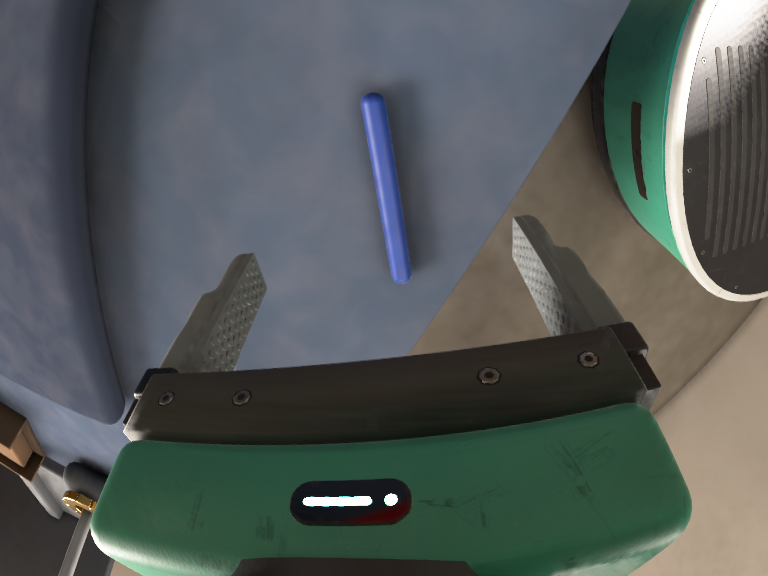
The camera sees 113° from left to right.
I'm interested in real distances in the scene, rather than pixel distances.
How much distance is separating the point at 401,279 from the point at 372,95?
0.123 meters

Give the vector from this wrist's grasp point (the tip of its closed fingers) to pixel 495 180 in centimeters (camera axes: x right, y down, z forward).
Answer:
(7.2, -5.5, 7.4)

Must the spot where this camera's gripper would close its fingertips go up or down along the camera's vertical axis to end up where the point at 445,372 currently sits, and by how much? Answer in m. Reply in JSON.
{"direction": "down", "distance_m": 0.031}

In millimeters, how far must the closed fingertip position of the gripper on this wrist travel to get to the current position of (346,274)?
119

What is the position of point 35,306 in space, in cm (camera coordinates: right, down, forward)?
(-30.4, 1.6, 24.4)

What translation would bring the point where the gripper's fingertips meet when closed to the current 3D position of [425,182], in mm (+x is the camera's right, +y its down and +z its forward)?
(27, -52, 76)

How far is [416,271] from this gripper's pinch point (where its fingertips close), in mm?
116

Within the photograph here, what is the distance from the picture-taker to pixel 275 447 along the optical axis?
0.065m

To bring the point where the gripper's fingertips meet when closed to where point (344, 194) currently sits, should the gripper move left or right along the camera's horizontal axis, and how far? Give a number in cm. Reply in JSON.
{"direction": "left", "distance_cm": 2.5}

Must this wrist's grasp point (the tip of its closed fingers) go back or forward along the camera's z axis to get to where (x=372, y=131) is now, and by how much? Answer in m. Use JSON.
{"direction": "forward", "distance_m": 0.045}

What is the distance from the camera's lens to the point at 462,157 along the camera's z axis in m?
0.230

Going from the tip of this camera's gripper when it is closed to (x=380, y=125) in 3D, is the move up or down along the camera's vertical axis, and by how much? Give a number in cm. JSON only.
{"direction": "up", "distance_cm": 7.7}

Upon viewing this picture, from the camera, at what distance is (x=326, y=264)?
275mm

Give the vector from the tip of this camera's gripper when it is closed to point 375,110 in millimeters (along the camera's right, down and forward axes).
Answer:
(-4, -84, 37)

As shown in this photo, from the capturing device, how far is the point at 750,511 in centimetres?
58.5

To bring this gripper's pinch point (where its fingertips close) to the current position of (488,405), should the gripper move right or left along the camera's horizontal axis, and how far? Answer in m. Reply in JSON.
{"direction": "right", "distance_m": 0.019}

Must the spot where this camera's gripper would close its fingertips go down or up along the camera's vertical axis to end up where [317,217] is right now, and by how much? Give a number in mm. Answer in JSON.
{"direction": "up", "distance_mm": 32}

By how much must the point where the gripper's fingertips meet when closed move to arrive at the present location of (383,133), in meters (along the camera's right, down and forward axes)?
(0.000, -0.073, 0.046)

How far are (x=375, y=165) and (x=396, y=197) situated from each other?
2.4 centimetres
